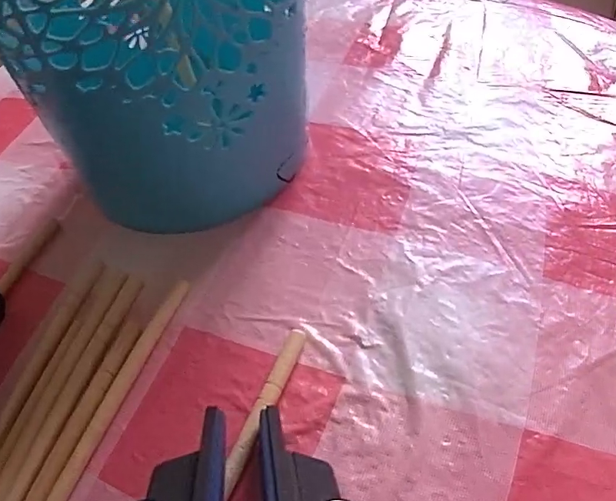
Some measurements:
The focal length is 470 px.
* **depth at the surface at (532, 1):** 29 cm
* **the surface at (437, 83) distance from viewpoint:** 23 cm
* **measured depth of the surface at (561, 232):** 16 cm
